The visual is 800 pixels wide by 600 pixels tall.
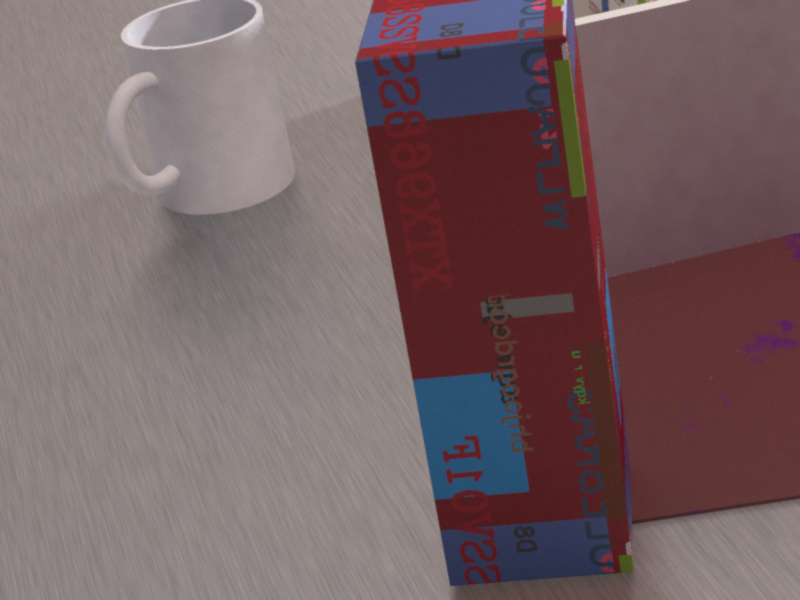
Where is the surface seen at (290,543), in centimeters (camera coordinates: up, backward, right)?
(-9.1, -72.1, -4.1)

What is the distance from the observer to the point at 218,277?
3.056 ft

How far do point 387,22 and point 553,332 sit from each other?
0.371 feet

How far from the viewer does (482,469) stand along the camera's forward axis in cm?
65.4

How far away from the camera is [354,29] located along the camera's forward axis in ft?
3.985

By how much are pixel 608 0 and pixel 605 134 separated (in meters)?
0.226

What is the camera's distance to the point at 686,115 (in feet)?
2.746

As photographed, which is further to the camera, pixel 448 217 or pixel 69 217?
pixel 69 217

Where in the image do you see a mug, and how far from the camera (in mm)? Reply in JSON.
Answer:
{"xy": [202, 108], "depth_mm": 971}

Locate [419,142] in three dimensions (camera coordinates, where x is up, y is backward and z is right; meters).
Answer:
(0.049, -0.598, 0.006)

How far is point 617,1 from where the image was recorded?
40.24 inches

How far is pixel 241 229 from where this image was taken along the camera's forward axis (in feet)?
3.203

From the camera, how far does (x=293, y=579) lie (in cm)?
70.1

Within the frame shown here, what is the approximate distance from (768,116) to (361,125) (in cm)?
29.2

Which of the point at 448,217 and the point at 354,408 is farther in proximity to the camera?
the point at 354,408

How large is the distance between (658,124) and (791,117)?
0.200 feet

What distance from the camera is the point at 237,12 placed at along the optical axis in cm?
101.4

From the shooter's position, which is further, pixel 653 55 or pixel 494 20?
pixel 653 55
